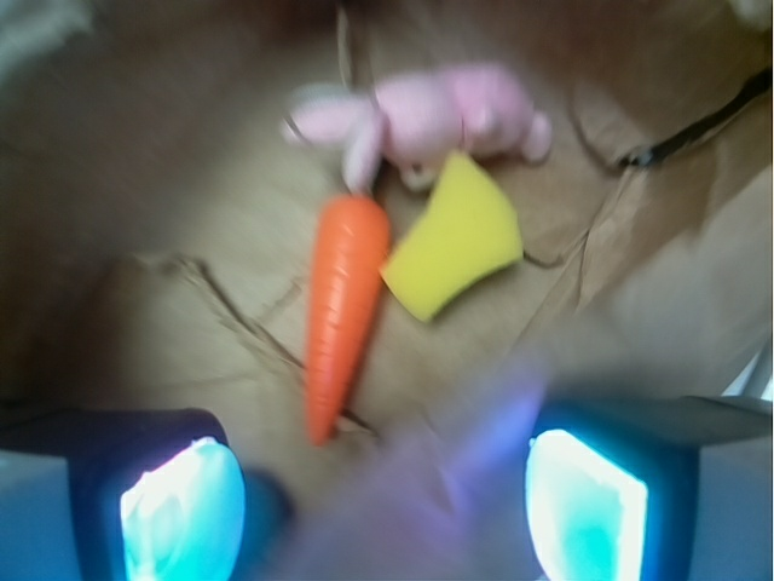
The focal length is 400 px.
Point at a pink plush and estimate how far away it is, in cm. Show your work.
Location: (434, 114)
Opposite edges: (404, 74), (430, 185)
Size in the image = √((430 − 404)² + (185 − 74)²) = 114 px
True size ≈ 4.0 cm
Distance from the camera = focal length × true size / size in the image = 400 × 4.0 / 114 = 14.0 cm
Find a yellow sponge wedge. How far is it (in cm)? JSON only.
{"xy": [457, 239], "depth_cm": 14.5}
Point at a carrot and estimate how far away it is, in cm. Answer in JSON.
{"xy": [342, 310], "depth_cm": 15.2}
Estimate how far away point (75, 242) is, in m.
0.160
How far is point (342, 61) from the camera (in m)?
0.161
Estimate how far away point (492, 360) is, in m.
0.169
